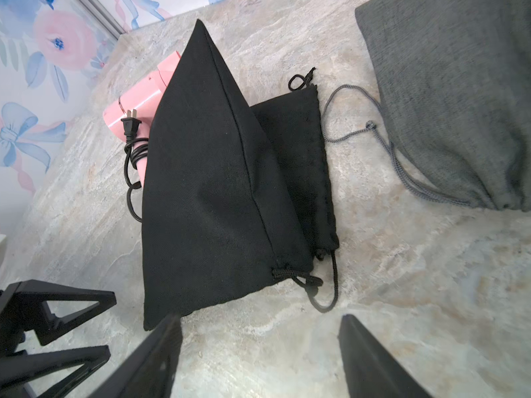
1. With 300 millimetres more along my pointing direction, would I still be short of the grey pouch at (475,102)?
[A] Yes
[B] No
[B]
2. how much do we shift the wrist sideways to center the fingers on the grey pouch at (475,102)
[A] right 167 millimetres
[B] left 167 millimetres
[A]
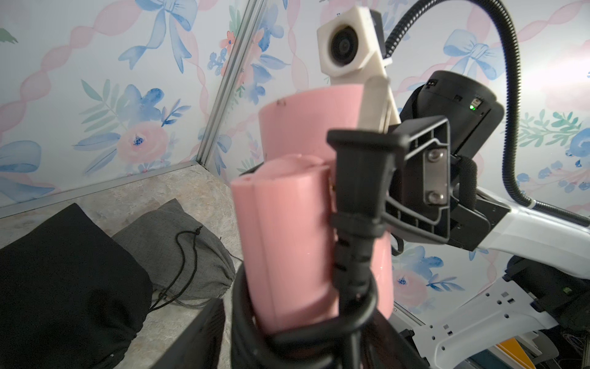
3. With 200 millimetres more along my pointing direction, would I still be short of the bulging grey drawstring pouch at (161,242)?
[A] Yes
[B] No
[A]
4. how much do we shift the wrist sideways to center the fingers on the full black pouch at (64,280)
[A] left 272 millimetres
[B] right 272 millimetres
[A]
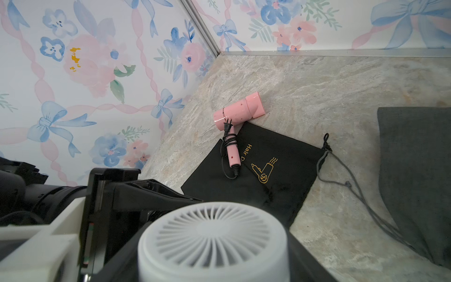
5. With 300 millimetres more along my pointing direction, would I still be short of the pink hair dryer at (238,113)?
[A] No
[B] Yes
[B]
6. how much do we shift the wrist sideways to center the fingers on the pink hair dryer at (238,113)
[A] left 68 millimetres
[B] right 68 millimetres
[B]
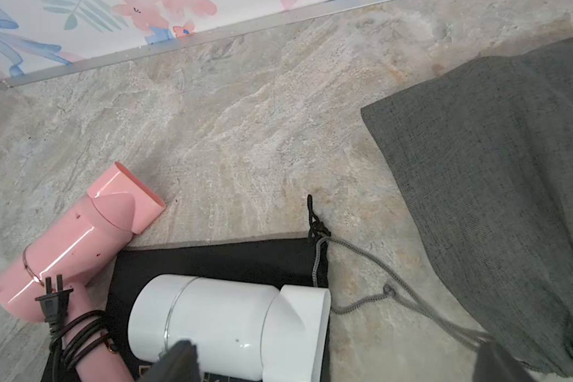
7. With 230 millimetres more along my pointing direction, would I still be short of the white dryer at (225,329)?
[A] No
[B] Yes
[A]
8. how much do we shift the wrist sideways to center the fingers on the grey pouch at (520,193)
[A] right 126 millimetres
[B] left 126 millimetres
[A]
